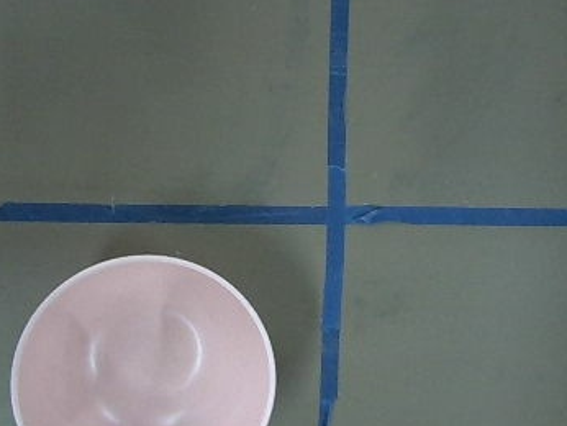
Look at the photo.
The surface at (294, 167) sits 0.408 meters from the camera.
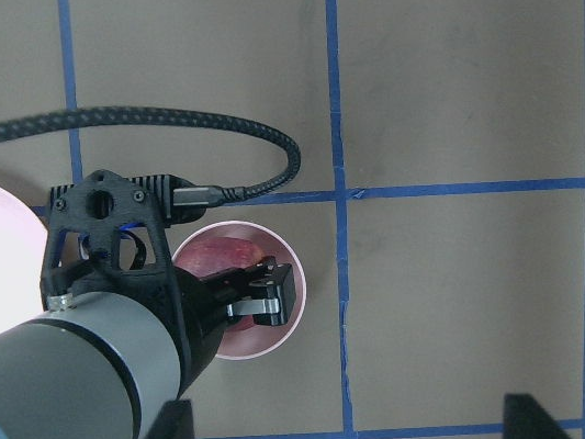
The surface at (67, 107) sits 0.475 meters from the camera.
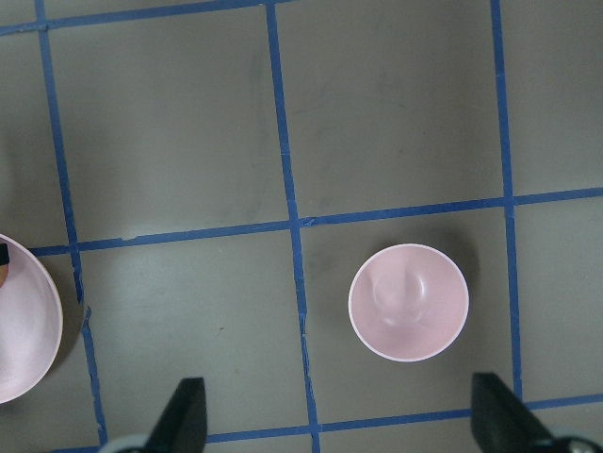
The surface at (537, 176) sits 0.476 meters from the camera.
